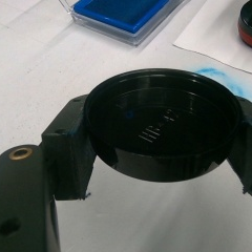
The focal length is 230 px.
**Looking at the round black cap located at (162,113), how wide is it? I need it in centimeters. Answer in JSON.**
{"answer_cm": 5.5}

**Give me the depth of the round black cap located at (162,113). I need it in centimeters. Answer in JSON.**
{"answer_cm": 9.8}

